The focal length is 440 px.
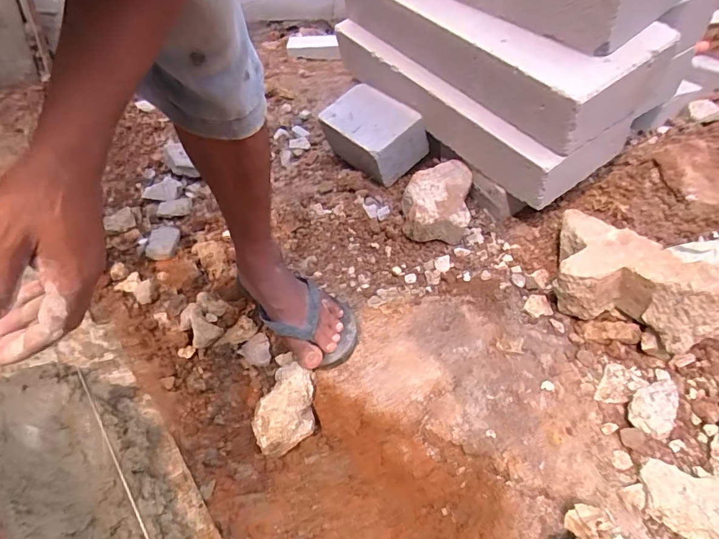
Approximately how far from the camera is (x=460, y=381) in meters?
0.578

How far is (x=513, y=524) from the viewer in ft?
1.588

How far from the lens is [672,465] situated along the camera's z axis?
51.7 cm

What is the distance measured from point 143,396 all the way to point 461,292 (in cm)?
51.5

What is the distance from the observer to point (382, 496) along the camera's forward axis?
57.6cm

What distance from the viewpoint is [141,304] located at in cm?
78.8

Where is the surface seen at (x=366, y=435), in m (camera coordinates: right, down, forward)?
(0.008, 0.210, 0.554)

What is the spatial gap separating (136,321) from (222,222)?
0.251m

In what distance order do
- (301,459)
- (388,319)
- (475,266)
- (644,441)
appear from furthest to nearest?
(475,266) > (388,319) > (301,459) > (644,441)

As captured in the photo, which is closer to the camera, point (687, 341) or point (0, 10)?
point (687, 341)

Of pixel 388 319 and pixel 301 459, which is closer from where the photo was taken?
pixel 301 459

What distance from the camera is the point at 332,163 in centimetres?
105.1

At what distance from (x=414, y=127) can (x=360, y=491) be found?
682mm

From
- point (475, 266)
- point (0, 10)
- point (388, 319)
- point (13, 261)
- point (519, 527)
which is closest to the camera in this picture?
point (13, 261)

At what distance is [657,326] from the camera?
0.587 metres

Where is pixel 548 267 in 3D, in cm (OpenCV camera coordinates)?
(32.5, -0.3, 75.5)

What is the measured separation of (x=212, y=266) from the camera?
82.5 cm

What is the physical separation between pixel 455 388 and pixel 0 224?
0.492 metres

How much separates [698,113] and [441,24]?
0.787 meters

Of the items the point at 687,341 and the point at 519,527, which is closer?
the point at 519,527

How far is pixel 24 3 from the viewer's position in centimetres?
118.3

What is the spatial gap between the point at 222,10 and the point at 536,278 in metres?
0.597

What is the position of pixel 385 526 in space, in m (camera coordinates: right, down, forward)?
(0.033, 0.327, 0.560)
